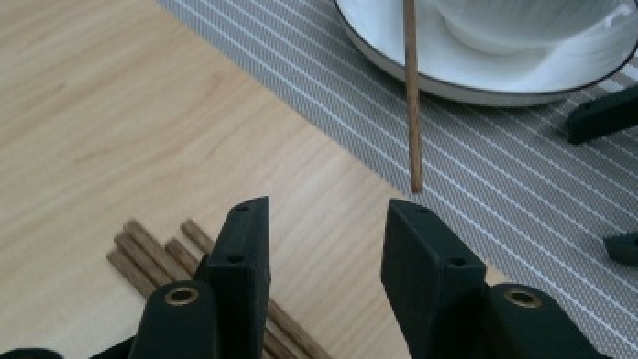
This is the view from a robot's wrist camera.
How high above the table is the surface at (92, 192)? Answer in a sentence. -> Its height is 0.000 m.
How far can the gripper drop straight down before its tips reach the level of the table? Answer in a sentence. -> I'd estimate 0.071 m.
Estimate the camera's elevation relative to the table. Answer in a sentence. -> It's 0.175 m up.
